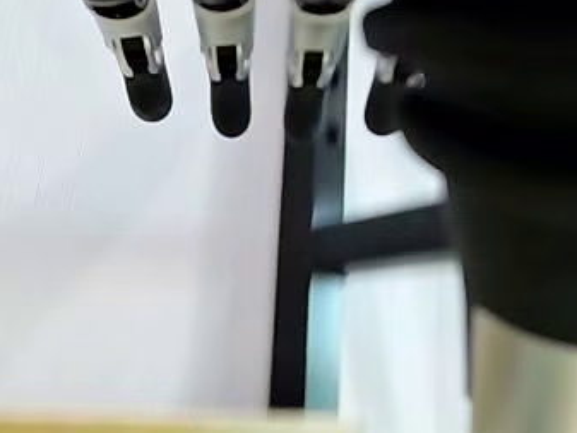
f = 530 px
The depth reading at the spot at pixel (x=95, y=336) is seventeen centimetres.
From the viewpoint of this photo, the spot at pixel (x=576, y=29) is four centimetres away.
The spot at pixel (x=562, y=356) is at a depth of six centimetres.
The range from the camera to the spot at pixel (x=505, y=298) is six centimetres.
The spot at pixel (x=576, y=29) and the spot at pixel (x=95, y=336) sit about sixteen centimetres from each other.
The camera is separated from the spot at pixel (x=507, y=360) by seven centimetres.
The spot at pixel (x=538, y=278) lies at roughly six centimetres from the camera.
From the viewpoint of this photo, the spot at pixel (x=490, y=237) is six centimetres away.
